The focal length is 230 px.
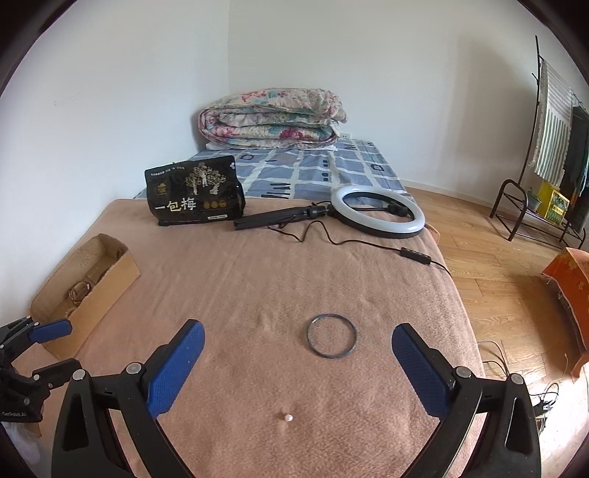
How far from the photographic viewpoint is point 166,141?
81.0 cm

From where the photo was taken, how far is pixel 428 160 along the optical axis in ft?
4.549

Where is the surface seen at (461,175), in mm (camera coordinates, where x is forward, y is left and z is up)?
(1380, -1323, 643)

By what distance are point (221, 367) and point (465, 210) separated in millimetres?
1844

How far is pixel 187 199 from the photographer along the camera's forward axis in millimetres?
472

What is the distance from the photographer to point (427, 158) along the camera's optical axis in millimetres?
1378

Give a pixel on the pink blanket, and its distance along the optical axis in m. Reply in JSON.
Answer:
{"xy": [258, 279], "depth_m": 0.374}

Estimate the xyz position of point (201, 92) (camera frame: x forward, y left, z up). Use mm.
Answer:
(948, 535, 920)

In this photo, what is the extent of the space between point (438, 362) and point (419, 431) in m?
0.227

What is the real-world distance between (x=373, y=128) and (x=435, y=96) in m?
0.559

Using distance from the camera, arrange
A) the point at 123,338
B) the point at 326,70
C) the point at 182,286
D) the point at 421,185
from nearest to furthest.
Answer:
the point at 123,338, the point at 182,286, the point at 326,70, the point at 421,185

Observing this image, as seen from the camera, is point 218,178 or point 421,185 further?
point 421,185

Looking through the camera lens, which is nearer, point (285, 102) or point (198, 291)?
point (198, 291)

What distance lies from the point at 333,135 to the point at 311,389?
3.539 feet

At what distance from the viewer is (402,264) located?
0.406 metres

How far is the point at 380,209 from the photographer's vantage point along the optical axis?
56.4 cm

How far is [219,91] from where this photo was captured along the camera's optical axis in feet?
3.703

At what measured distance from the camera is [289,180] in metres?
0.742
